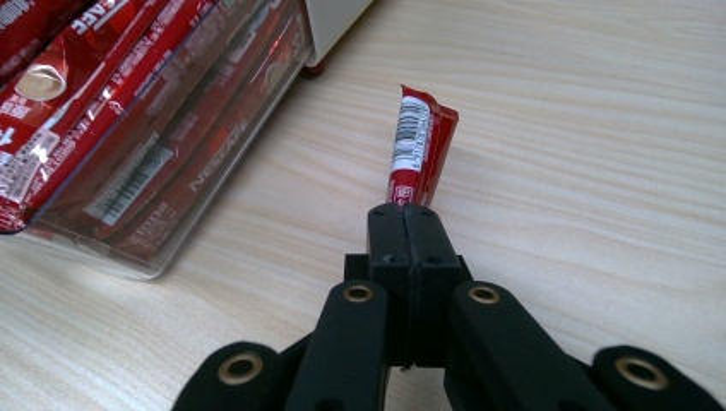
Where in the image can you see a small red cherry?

I can't answer that: there isn't a small red cherry in the photo.

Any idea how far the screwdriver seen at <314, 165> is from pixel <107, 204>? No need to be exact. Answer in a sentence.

There isn't a screwdriver in this view.

